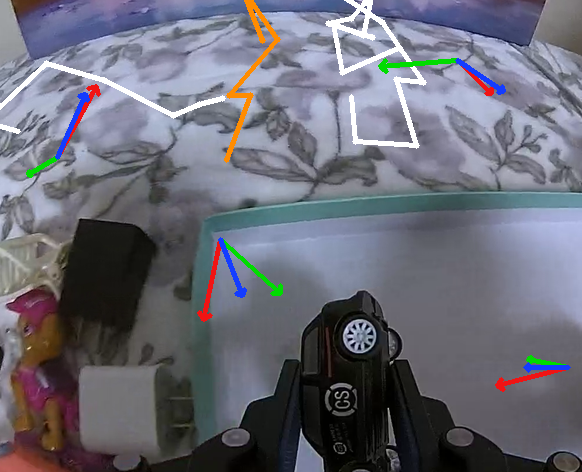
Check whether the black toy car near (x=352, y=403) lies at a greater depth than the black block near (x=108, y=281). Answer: nope
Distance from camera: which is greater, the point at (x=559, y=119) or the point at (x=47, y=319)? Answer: the point at (x=559, y=119)
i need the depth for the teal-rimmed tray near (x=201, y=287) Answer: ~15.4 cm
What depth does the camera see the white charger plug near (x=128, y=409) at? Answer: ~13.1 cm
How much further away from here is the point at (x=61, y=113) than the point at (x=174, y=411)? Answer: ~11.1 cm
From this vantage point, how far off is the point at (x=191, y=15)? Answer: ~31.2 cm
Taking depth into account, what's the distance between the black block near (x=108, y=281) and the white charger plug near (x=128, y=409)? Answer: ~6.2 cm
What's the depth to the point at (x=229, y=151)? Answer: ~22.1 cm
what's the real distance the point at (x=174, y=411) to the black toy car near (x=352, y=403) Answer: ~10.2 cm
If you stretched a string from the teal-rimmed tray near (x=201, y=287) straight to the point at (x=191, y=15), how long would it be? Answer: ~30.4 cm
